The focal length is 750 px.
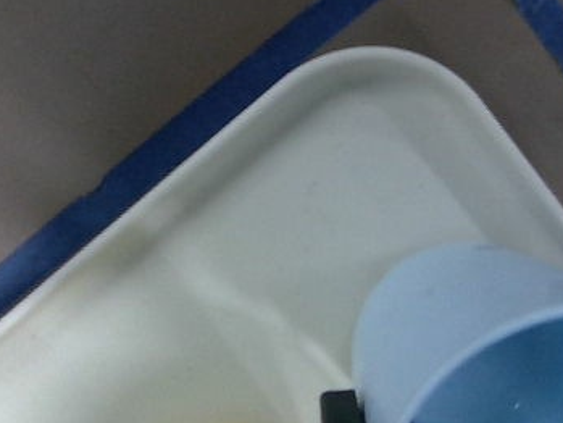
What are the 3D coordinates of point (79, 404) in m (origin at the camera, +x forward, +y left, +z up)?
(0.205, 0.054, -0.051)

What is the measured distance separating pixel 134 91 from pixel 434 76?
0.076 meters

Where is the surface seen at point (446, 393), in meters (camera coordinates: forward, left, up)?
(0.200, -0.044, -0.048)

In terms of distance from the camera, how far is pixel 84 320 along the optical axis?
7.86 inches

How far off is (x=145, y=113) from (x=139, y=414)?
0.266ft

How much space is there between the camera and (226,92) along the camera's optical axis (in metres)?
0.192

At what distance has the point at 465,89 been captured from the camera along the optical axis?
18.5cm

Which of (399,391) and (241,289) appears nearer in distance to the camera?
(399,391)

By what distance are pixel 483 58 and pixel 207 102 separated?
0.240 feet

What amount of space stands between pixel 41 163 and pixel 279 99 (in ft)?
0.208

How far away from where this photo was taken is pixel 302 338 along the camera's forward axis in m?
0.204

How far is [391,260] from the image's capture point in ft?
0.658

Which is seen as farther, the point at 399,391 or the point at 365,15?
the point at 365,15

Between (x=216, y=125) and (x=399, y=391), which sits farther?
(x=216, y=125)

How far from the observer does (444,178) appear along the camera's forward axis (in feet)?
0.642

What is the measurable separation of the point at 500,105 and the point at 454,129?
1.6 cm

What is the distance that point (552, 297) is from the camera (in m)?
0.134

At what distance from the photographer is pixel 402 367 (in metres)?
0.139

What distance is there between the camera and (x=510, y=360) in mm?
199

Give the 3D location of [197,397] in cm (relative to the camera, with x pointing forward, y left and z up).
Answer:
(20.6, 2.3, -5.0)
